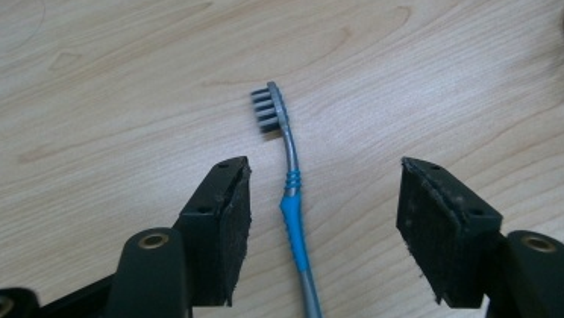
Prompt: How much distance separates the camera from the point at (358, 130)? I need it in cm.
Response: 18.6 cm or so.

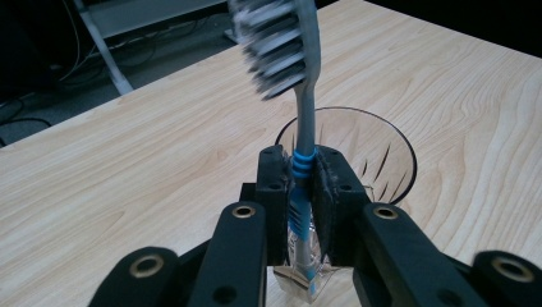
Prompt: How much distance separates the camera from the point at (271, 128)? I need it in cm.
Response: 31.2 cm or so.

